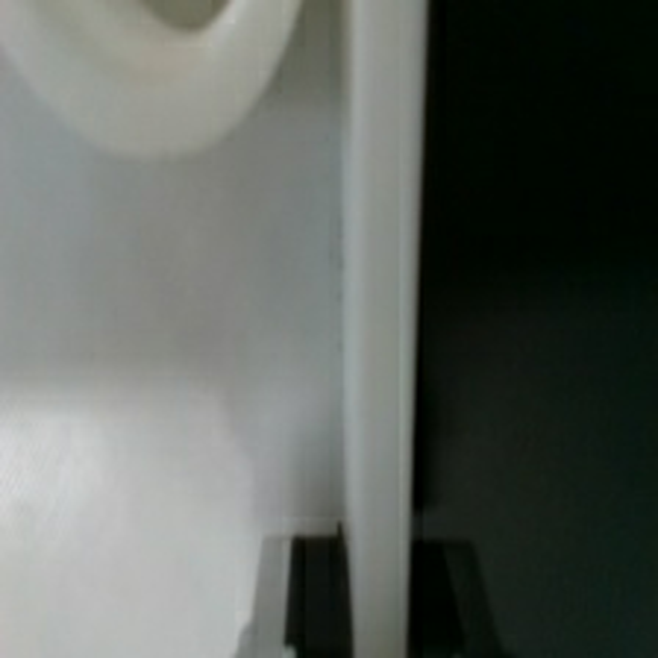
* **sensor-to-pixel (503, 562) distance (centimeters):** 11
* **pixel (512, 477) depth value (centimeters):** 10
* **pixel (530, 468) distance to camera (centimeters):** 10
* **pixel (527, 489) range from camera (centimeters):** 10
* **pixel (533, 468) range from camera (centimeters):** 10
